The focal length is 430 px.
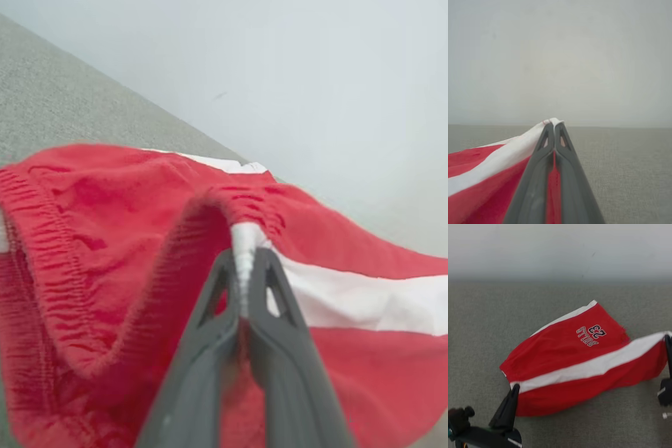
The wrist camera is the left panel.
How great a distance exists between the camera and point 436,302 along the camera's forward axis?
0.219 meters

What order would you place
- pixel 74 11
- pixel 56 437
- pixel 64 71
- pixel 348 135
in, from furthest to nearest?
1. pixel 348 135
2. pixel 74 11
3. pixel 64 71
4. pixel 56 437

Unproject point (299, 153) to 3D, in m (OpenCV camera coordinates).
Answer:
(0.125, -0.115, 0.703)

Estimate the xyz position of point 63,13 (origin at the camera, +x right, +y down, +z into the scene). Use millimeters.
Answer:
(-189, -248, 515)

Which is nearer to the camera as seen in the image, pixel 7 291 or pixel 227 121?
pixel 7 291

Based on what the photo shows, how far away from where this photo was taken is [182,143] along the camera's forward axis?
0.386m

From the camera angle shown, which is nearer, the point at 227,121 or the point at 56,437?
the point at 56,437

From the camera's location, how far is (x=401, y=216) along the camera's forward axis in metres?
0.833

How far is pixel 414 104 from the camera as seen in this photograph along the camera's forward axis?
0.678 metres

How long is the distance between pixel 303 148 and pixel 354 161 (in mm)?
101

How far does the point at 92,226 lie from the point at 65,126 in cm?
10.7

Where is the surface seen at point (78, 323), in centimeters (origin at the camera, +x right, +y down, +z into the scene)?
(-5.7, 3.9, 16.6)

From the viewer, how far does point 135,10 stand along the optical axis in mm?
528

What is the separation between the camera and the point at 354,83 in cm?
64.0

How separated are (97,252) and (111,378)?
6.7 centimetres

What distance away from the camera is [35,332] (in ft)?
0.547

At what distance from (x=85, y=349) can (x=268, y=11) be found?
52.4 cm

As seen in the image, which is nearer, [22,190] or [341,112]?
[22,190]

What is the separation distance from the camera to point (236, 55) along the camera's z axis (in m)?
0.587

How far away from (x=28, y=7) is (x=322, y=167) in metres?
0.481

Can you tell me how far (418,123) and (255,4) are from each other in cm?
33.8

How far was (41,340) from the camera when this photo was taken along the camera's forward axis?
0.165m

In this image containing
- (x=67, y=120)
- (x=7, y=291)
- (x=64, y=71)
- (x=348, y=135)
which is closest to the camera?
(x=7, y=291)
